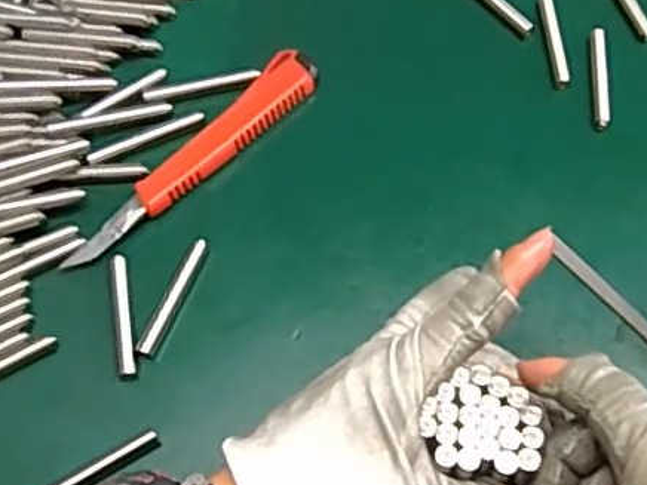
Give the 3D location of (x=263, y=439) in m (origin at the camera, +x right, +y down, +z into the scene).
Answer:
(-0.021, 0.072, 0.318)

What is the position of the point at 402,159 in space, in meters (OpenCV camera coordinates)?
(0.040, -0.041, 0.436)

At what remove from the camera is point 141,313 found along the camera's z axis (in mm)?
402

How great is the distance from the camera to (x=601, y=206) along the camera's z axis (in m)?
0.410

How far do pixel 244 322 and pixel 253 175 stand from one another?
3.01 inches

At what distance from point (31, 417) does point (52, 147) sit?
0.131m

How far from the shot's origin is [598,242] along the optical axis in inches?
15.68

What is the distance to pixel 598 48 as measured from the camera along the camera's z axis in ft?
1.451

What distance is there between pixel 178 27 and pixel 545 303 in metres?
0.243

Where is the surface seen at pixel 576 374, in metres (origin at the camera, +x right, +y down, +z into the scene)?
(0.087, 0.046, 0.292)

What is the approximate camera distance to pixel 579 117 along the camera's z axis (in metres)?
0.432

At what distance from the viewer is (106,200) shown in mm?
433

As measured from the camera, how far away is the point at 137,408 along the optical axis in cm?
38.4

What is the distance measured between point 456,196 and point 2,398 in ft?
0.729

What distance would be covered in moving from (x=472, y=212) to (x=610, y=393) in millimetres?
153

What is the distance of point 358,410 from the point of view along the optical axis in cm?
30.7

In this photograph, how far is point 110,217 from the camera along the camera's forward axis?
427mm
